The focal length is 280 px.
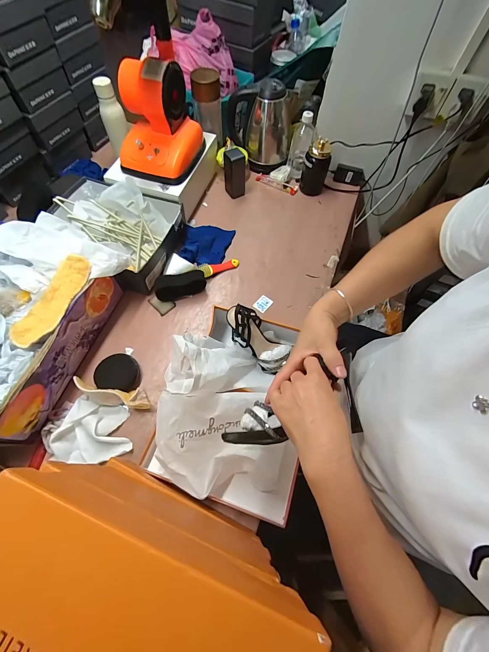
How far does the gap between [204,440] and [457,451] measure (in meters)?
0.392

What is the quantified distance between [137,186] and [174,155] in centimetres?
13.1

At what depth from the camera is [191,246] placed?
75.5 cm

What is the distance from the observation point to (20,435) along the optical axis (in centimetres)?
52.7

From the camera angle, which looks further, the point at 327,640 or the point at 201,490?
the point at 201,490

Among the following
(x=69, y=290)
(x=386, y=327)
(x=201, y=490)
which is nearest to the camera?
(x=201, y=490)

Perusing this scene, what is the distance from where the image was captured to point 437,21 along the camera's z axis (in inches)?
23.04

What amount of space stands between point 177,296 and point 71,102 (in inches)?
26.28

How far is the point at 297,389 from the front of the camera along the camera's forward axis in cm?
32.5

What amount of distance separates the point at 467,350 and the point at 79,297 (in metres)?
0.621

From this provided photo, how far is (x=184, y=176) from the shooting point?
0.752m

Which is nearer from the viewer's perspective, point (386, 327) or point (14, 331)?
point (14, 331)

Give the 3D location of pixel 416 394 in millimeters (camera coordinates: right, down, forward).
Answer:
(168, 67, 270)

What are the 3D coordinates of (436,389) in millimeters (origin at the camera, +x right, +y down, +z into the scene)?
(175, 58, 252)

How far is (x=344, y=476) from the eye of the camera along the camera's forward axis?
26.8cm

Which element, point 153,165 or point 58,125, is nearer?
point 153,165

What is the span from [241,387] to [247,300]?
0.894 ft

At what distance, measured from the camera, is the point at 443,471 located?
225 mm

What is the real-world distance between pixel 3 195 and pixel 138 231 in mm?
419

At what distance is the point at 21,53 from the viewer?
25.81 inches

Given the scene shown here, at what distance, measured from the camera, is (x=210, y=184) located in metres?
0.922

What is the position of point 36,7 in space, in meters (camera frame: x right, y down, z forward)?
(-0.479, -0.734, 0.637)

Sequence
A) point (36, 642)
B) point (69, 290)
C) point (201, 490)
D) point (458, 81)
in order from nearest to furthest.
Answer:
point (36, 642)
point (201, 490)
point (69, 290)
point (458, 81)
